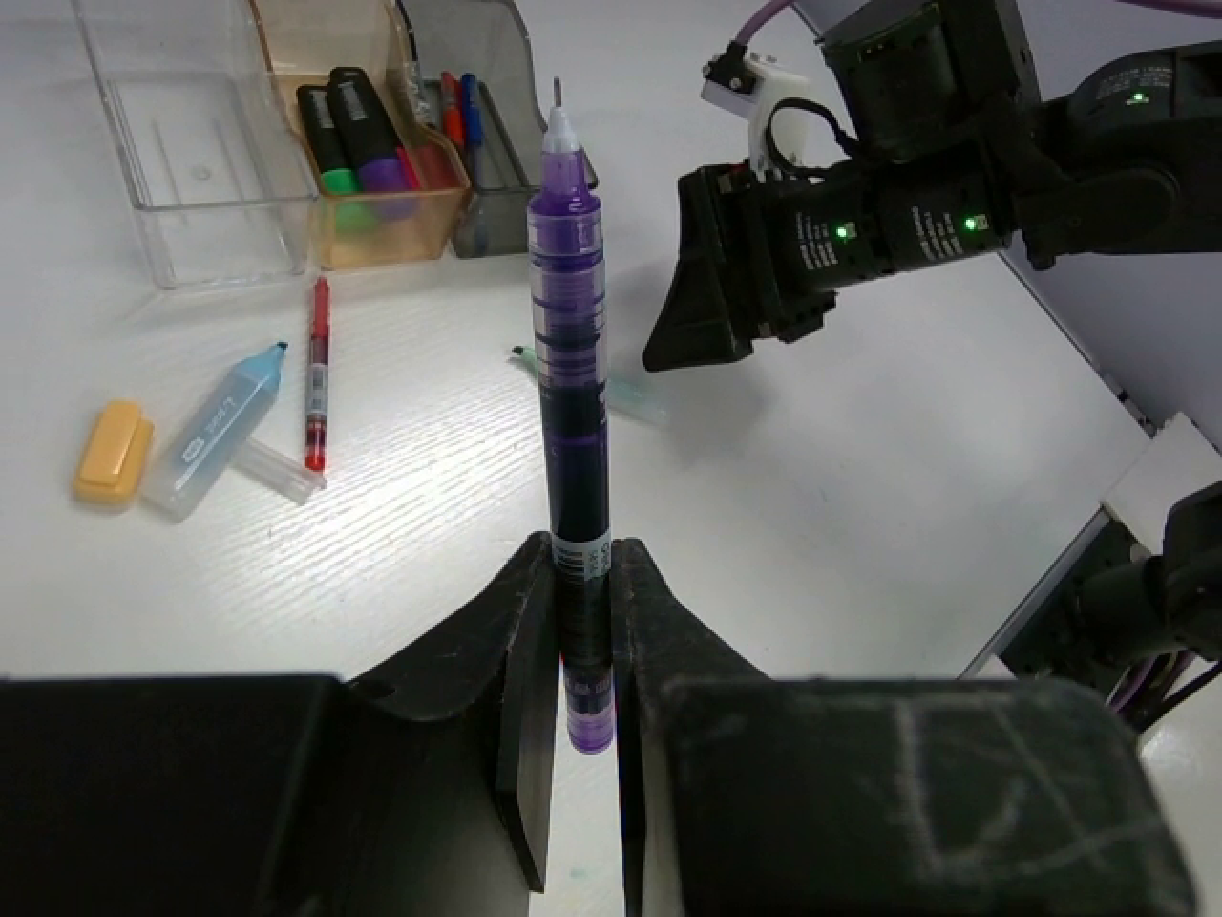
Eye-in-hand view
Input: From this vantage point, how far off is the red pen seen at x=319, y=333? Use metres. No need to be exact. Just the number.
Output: 0.40
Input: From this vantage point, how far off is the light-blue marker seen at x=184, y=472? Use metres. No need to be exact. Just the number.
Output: 0.34
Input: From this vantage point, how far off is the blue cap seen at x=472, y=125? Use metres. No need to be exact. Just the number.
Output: 0.50
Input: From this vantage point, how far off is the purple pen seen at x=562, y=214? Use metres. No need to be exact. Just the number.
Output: 0.09
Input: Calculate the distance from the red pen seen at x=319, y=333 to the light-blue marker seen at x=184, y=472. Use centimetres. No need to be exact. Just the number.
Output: 10
